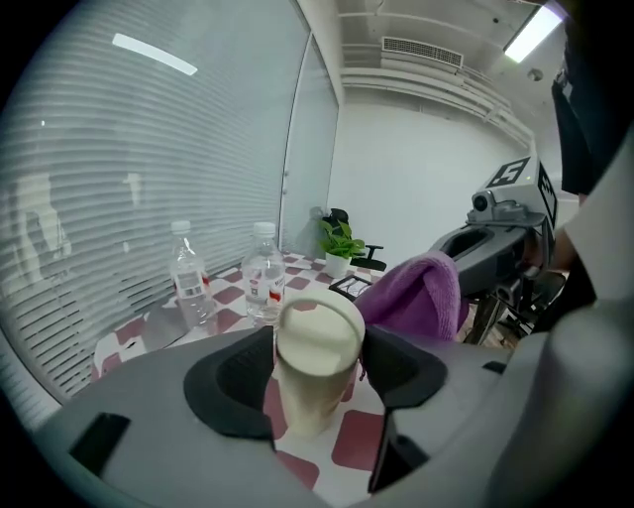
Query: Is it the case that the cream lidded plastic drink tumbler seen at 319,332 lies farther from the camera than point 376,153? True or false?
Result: False
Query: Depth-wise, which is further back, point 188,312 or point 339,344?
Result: point 188,312
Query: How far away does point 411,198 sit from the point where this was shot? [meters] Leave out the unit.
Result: 1.63
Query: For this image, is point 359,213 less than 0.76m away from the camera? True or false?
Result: False
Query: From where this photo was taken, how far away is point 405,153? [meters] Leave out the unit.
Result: 1.51
